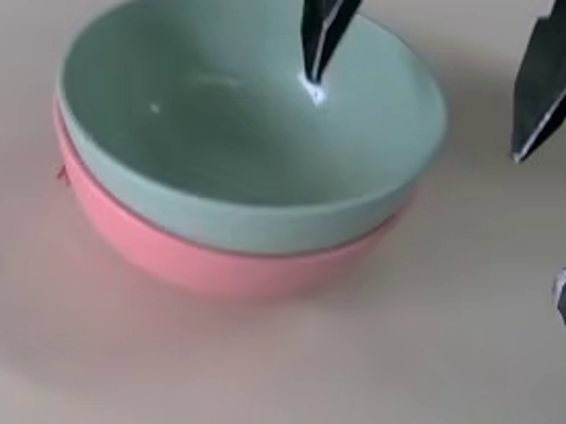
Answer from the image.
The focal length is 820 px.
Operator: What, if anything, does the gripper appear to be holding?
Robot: The gripper does not appear to be holding anything.
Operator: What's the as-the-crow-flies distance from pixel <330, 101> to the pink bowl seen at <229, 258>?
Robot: ~10.0 centimeters
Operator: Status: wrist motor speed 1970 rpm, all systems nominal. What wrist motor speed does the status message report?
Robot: 1970 rpm.
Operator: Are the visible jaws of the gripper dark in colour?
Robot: Yes, they are dark.
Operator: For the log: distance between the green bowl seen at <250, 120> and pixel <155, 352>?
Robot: ~10.8 centimeters
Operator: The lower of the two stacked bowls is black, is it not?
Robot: Pink.
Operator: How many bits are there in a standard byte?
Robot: Eight bits.
